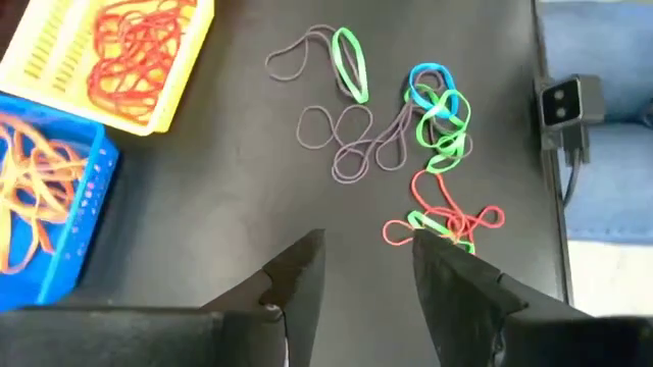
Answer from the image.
**Is the yellow basket at (112, 56) neither left of the centre nor in the exact middle of the photo?
Options: no | yes**
no

**If the image were cropped to keep only x >= width / 2, would the part of the yellow basket at (112, 56) be cut out?
Options: no | yes**
yes

